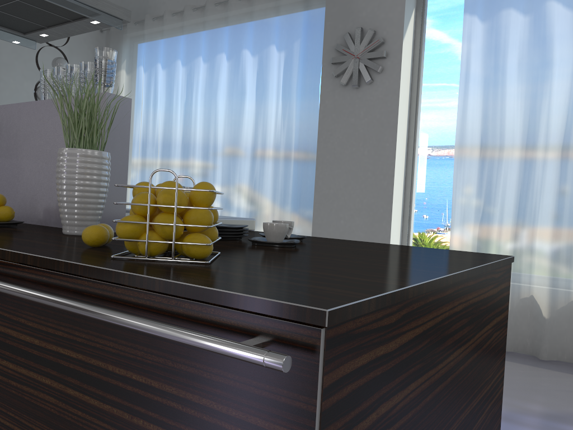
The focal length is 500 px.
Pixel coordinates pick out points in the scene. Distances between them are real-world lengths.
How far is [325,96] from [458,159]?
1296mm

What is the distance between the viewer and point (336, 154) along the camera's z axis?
435 cm

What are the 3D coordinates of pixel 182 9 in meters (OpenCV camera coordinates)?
(-1.19, -2.34, 5.66)

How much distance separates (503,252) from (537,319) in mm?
520

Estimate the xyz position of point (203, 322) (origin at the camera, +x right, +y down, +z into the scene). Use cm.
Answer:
(-12, 15, 69)

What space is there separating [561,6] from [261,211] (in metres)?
2.97

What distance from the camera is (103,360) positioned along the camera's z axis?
0.81m

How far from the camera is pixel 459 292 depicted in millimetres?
1099

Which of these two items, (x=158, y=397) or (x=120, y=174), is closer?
(x=158, y=397)

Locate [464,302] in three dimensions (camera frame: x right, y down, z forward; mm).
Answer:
(407, 200, 1138)

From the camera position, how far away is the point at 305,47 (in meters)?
4.60

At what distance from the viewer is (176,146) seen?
5.59 m

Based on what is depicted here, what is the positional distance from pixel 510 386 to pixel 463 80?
7.42 ft

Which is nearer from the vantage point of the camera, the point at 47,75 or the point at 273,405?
the point at 273,405

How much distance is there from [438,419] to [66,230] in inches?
43.0

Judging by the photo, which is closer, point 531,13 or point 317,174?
point 531,13

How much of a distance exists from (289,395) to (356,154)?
3.76 metres

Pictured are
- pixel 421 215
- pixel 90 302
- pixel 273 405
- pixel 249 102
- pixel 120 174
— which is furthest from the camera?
pixel 249 102

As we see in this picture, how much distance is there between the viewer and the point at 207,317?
0.69m

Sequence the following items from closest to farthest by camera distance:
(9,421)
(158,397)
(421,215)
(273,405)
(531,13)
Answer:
(273,405) → (158,397) → (9,421) → (531,13) → (421,215)

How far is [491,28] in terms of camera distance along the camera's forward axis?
12.2ft

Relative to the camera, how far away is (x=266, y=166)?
4911mm

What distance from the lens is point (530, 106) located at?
3.56 m
